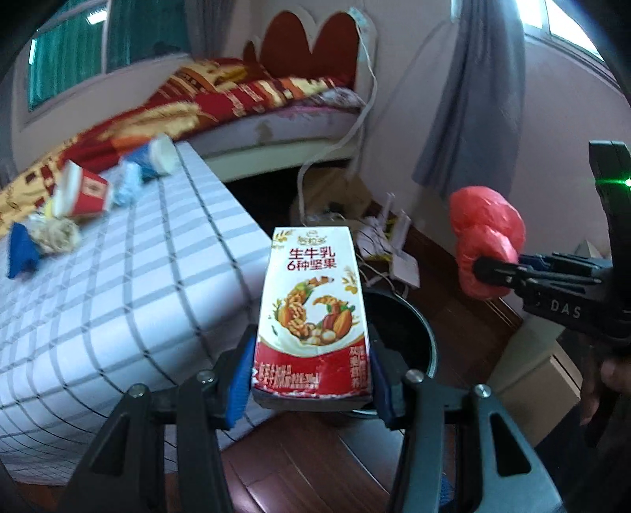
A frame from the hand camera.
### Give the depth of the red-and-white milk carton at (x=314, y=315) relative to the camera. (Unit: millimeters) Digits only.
112

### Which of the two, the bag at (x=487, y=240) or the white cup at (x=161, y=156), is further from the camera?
white cup

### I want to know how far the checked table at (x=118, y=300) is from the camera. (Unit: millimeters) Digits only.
147

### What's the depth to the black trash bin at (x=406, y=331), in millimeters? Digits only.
424

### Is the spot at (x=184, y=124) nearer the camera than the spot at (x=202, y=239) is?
No.

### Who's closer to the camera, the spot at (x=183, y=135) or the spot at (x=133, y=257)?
spot at (x=133, y=257)

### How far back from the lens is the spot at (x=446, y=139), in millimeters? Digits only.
512

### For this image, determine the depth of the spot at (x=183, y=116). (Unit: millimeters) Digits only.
489

